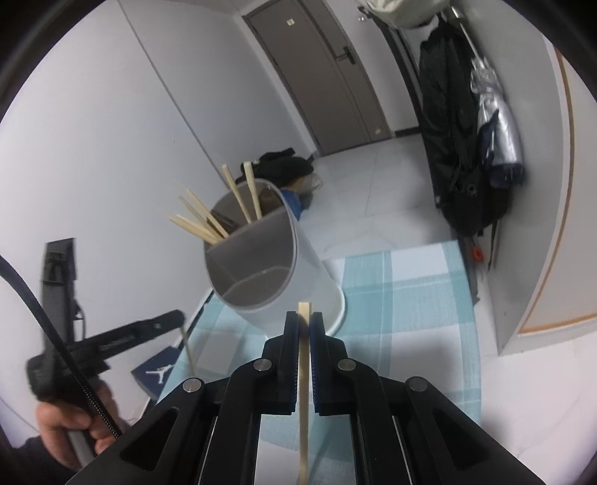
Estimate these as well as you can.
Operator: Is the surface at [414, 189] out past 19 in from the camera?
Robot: yep
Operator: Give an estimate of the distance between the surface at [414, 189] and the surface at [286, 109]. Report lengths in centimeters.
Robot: My estimate is 173.0 cm.
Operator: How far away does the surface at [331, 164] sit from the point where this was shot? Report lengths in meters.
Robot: It's about 2.118 m away.
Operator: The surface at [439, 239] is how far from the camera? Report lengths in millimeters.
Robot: 838 mm from the camera.
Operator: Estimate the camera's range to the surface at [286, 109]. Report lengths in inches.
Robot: The camera is 82.8 in from the surface at [286, 109].
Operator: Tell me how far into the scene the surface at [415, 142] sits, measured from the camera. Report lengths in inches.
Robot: That's 68.3 in.
